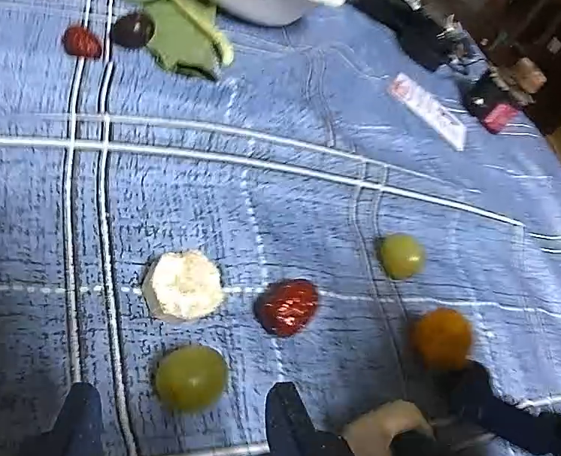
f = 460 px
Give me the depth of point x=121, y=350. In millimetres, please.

160 mm.

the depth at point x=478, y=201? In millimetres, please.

353 mm.

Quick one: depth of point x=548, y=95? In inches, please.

103.4 in.

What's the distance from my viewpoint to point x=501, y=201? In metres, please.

0.381 m.

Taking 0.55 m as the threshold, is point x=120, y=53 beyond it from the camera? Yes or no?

No.

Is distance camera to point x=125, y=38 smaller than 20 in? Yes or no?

Yes.

